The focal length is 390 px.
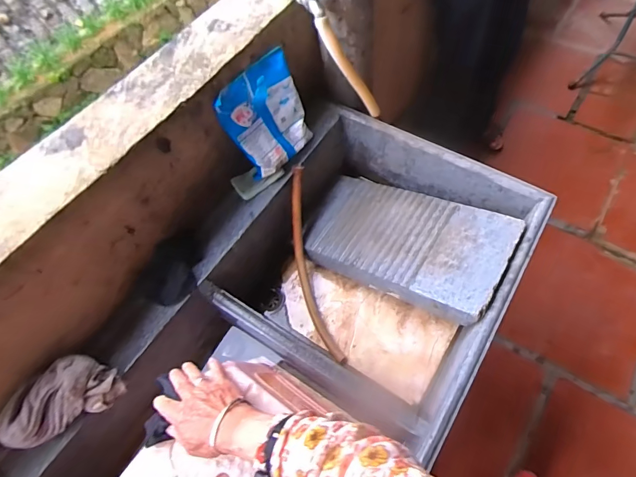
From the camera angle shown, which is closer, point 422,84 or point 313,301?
point 313,301

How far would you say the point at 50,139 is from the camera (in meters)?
0.628

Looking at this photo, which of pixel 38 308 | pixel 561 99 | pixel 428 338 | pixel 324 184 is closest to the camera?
pixel 38 308

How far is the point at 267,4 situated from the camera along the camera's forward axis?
0.749 metres

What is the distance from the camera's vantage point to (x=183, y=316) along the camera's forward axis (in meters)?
0.754

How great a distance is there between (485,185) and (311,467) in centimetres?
64.0

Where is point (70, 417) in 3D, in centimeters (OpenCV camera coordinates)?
(-37.8, 27.7, 64.7)

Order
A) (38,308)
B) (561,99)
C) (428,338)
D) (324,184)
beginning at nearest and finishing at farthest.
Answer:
(38,308) → (428,338) → (324,184) → (561,99)

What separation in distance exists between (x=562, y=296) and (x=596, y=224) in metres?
0.387

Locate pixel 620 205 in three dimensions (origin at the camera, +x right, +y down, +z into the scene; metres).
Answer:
(1.340, -0.146, 1.600)

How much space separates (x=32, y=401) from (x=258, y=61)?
0.654 meters

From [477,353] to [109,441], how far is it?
67.5cm

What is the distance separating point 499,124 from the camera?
1863 mm

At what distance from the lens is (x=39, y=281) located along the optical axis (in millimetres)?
590

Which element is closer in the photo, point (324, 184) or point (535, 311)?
point (324, 184)

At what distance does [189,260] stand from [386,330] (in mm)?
428

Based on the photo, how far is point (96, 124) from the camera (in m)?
0.633

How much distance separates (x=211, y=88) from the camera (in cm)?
67.7

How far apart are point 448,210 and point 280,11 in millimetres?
500

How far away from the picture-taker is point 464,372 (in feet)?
2.000

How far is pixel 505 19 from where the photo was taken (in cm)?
118.5

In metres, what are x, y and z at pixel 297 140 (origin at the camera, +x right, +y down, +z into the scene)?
(-0.039, -0.206, 0.829)

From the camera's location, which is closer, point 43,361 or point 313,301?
point 43,361
